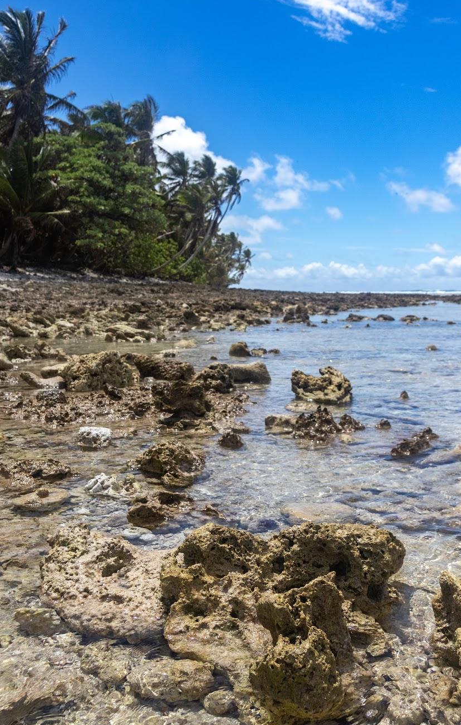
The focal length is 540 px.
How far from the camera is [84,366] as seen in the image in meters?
8.70

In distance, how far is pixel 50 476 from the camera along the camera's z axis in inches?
190

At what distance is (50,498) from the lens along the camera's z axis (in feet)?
14.2

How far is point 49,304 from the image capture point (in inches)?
800

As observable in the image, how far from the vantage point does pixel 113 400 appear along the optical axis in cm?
806

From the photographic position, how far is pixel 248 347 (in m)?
15.8

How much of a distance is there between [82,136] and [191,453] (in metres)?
38.0

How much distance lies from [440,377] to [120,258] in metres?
31.2

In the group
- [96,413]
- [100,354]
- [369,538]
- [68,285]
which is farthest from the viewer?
[68,285]

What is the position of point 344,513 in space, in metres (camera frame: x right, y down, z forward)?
(0.91, 1.21, 4.44)

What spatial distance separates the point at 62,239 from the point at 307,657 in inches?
1550

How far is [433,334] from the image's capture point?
2445cm

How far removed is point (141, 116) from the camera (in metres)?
51.1

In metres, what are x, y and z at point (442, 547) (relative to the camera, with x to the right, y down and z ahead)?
(1.45, 1.26, 3.82)

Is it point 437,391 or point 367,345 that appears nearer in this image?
point 437,391

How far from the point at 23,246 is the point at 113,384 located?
3103 cm

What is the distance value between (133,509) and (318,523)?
140 cm

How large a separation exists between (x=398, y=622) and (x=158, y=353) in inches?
426

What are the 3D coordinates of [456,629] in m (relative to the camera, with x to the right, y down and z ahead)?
(1.10, 1.29, 2.74)

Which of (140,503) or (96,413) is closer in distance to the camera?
(140,503)

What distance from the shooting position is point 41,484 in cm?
467

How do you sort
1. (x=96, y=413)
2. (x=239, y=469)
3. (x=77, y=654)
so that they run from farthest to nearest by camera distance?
1. (x=96, y=413)
2. (x=239, y=469)
3. (x=77, y=654)

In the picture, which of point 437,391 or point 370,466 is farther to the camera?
point 437,391
